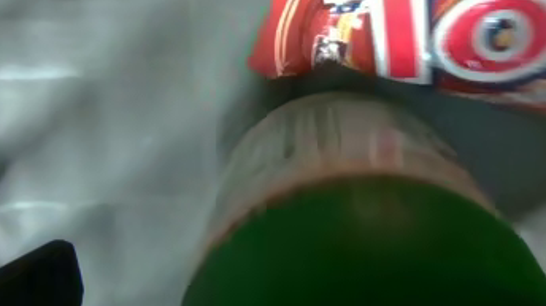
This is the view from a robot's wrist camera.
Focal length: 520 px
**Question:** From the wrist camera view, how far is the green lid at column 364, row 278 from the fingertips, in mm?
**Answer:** 31 mm

